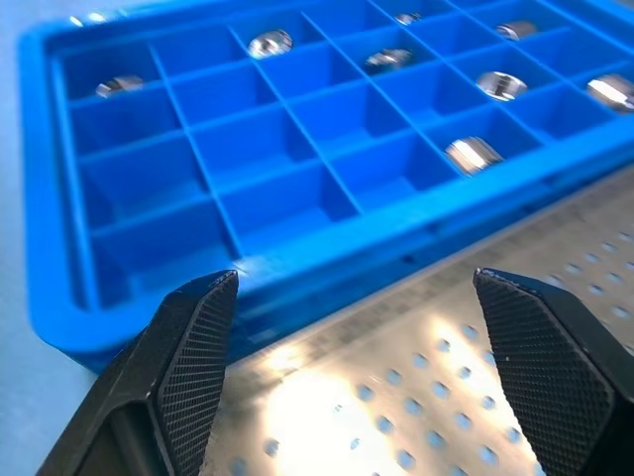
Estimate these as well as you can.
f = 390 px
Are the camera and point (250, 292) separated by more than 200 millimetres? No.
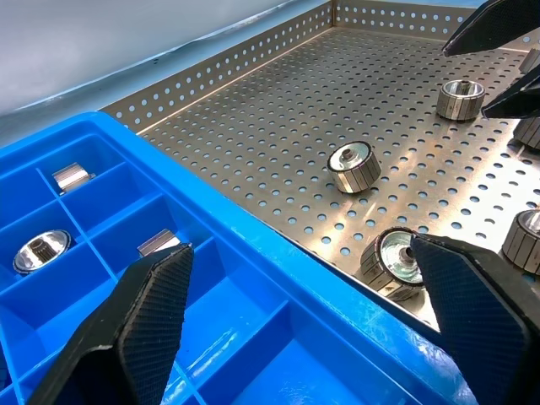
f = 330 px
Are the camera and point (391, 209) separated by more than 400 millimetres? No.
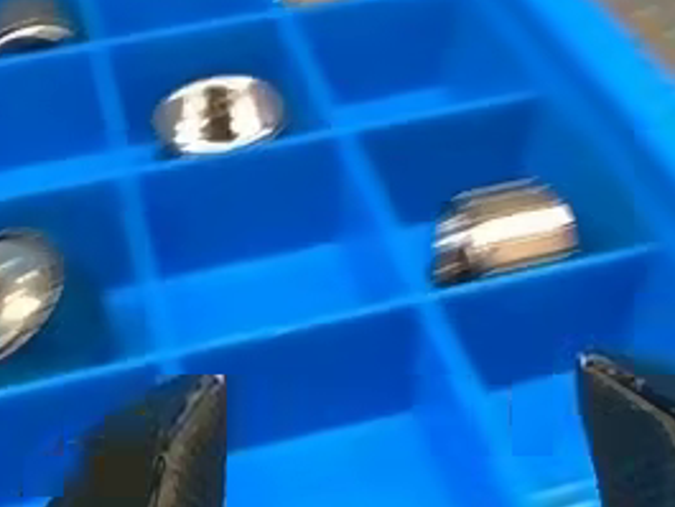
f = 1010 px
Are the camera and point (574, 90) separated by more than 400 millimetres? No.
